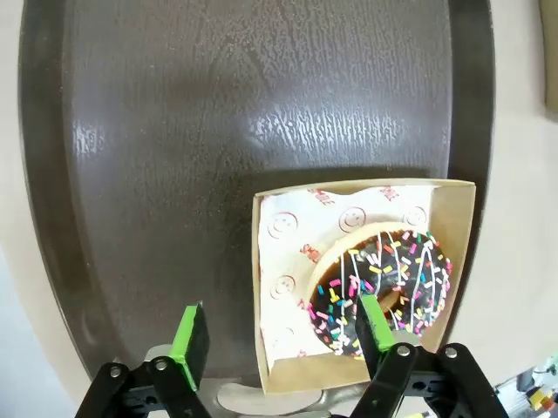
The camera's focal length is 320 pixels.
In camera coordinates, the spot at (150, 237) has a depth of 19.0cm.
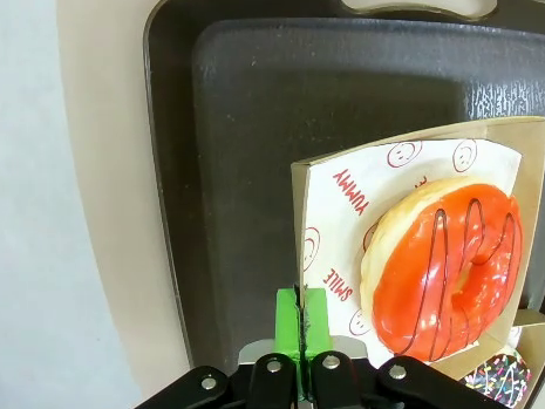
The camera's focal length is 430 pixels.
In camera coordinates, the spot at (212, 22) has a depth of 21.6cm.
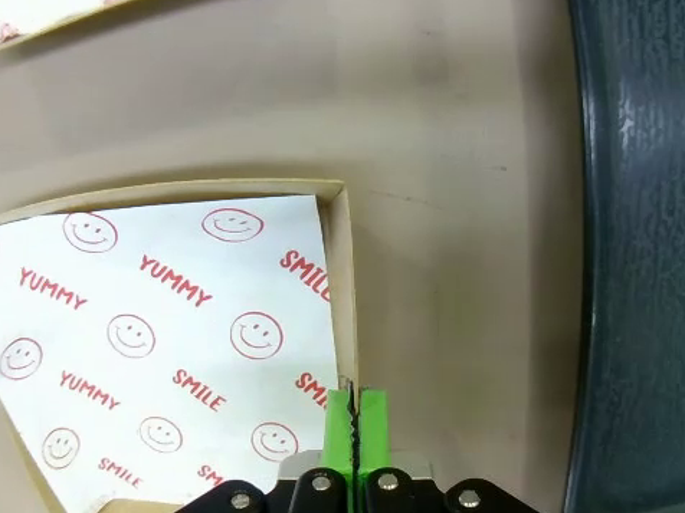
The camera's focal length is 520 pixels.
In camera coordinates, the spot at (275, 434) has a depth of 18.0cm.
